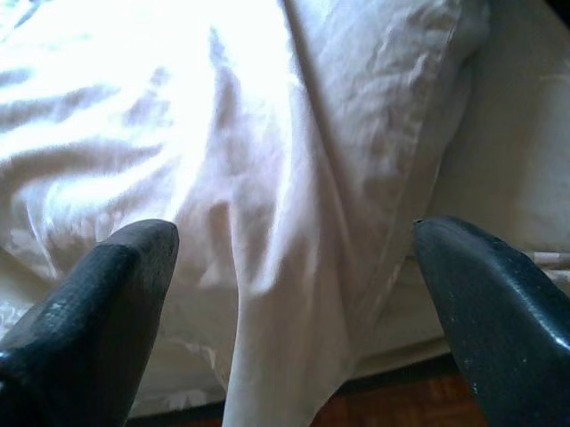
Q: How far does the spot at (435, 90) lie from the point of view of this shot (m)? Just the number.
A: 0.193
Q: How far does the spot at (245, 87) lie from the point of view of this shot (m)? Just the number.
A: 0.203
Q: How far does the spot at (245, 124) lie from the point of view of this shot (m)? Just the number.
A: 0.194
